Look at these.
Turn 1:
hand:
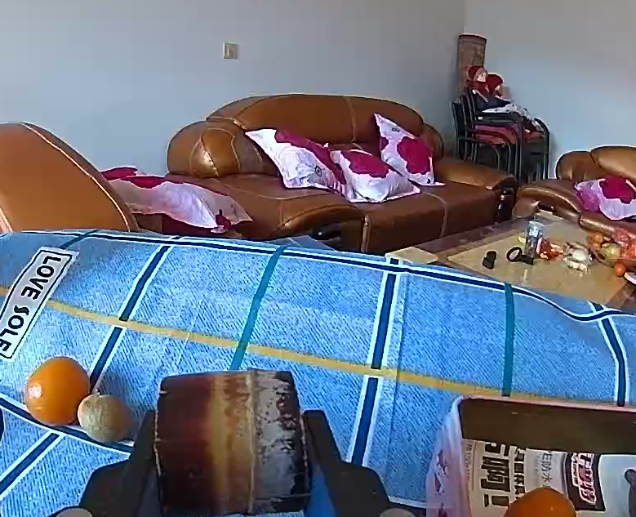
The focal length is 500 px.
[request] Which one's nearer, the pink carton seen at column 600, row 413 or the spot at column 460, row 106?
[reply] the pink carton seen at column 600, row 413
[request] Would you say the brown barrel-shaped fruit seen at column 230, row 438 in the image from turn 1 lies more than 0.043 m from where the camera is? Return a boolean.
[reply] true
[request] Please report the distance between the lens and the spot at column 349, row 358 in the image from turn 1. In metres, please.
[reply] roughly 0.29 m
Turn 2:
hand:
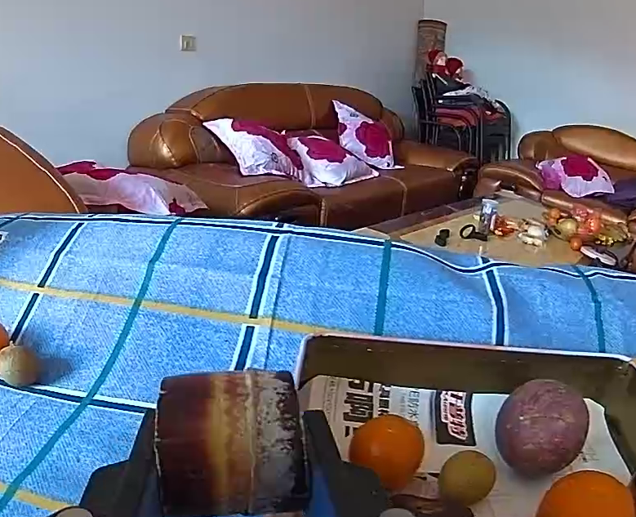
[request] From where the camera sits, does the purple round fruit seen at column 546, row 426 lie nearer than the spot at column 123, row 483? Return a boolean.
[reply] false
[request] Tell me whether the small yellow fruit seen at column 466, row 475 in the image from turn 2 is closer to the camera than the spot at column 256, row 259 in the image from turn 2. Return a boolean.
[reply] true
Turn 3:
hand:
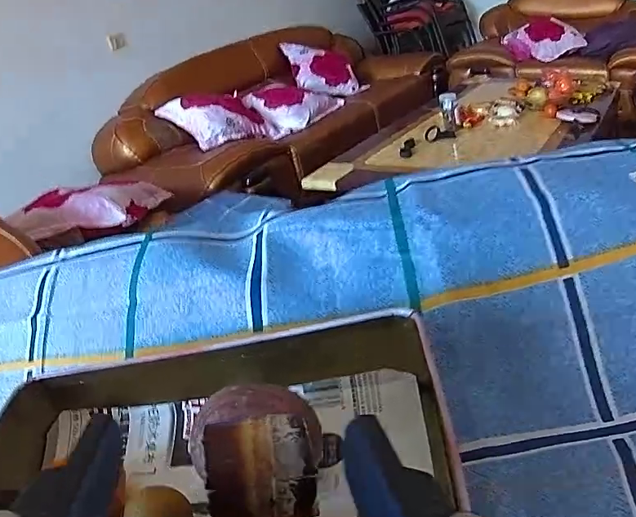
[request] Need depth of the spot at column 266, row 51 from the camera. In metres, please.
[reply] roughly 2.94 m
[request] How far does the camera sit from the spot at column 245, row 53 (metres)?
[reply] roughly 2.85 m
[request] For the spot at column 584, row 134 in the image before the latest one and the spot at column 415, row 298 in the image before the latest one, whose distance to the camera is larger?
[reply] the spot at column 584, row 134 in the image before the latest one
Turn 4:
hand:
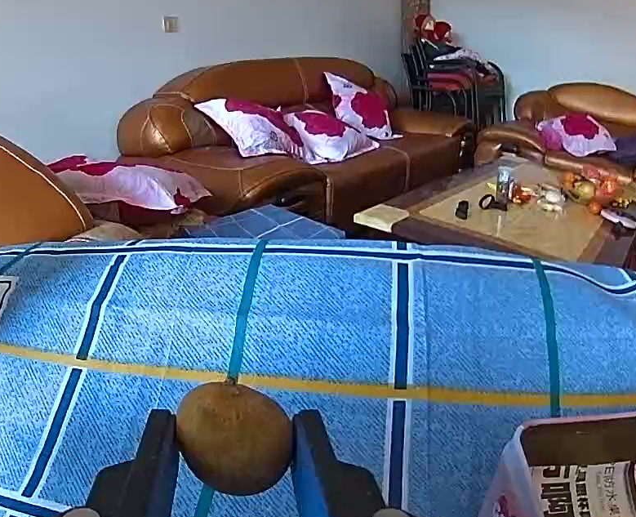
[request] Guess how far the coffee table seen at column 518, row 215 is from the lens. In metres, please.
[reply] roughly 1.56 m
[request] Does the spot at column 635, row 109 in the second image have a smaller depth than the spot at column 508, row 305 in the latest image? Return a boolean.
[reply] false
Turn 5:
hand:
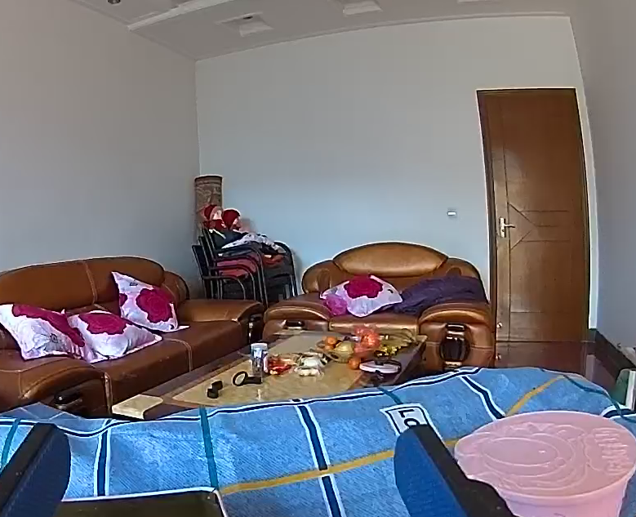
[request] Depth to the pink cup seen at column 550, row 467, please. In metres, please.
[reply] roughly 0.22 m
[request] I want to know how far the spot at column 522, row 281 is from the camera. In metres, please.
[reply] roughly 4.12 m
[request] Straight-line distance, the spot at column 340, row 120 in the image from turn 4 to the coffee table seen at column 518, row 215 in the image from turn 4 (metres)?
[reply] roughly 1.38 m
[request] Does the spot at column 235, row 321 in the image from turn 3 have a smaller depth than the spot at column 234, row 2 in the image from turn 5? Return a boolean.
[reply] true
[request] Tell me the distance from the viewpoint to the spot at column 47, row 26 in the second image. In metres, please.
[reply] roughly 1.95 m
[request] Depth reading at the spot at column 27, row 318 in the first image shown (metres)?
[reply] roughly 0.30 m
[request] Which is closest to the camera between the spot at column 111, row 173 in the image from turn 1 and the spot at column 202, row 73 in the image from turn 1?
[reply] the spot at column 111, row 173 in the image from turn 1
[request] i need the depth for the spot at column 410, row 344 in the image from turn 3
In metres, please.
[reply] roughly 0.21 m
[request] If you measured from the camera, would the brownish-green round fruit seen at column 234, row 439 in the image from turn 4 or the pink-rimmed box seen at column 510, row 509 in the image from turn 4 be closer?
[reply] the brownish-green round fruit
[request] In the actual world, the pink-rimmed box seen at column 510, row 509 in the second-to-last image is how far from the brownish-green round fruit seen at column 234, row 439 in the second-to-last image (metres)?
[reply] roughly 0.11 m
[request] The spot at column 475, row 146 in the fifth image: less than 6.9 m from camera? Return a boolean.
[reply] true
